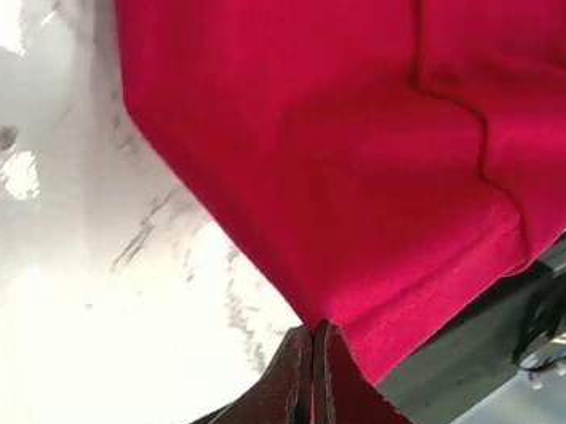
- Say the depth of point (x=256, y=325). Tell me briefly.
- The camera is 25.3 centimetres from point (x=256, y=325).
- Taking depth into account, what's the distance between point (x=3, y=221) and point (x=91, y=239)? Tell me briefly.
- I'd say 2.6 centimetres.
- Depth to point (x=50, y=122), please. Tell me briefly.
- Close to 15.7 centimetres.
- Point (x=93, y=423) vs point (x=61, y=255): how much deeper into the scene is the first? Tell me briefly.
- The gap is 4.1 centimetres.
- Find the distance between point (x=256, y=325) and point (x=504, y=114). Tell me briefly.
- roughly 12.5 centimetres
